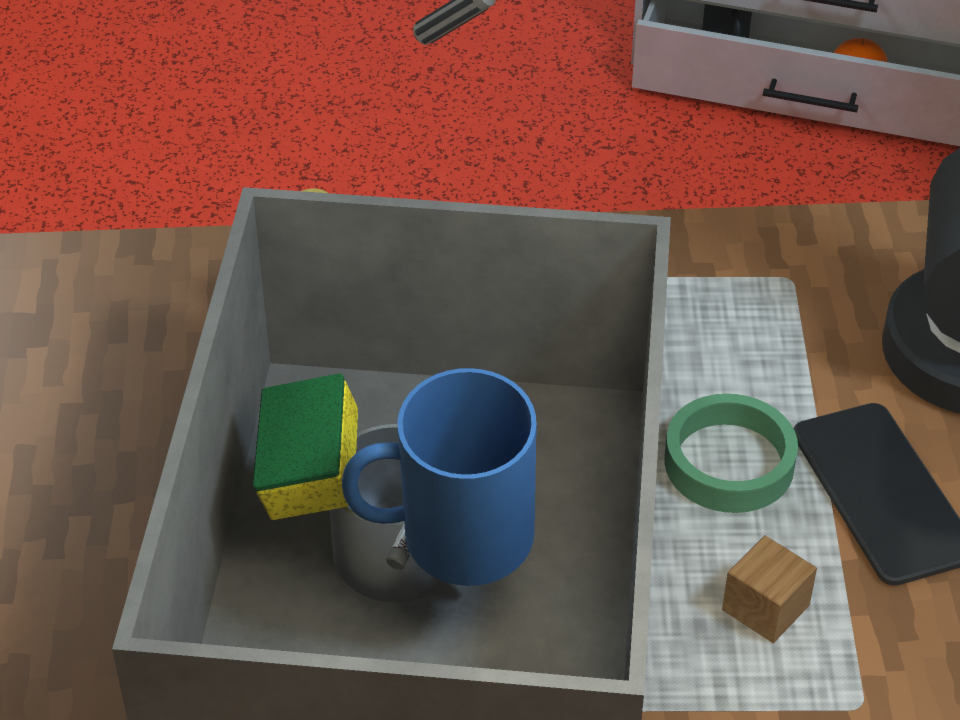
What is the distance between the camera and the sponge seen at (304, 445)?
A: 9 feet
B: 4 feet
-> B: 4 feet
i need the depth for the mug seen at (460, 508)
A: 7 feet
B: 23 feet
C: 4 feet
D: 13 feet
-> C: 4 feet
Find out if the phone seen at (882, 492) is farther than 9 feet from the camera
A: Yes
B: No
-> B: No
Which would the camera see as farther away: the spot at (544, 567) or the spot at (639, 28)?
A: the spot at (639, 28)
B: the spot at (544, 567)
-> A: the spot at (639, 28)
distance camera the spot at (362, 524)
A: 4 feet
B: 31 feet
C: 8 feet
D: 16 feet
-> A: 4 feet
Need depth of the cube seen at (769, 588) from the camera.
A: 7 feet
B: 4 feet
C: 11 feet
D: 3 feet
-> B: 4 feet
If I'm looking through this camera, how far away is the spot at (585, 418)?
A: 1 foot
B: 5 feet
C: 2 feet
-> B: 5 feet
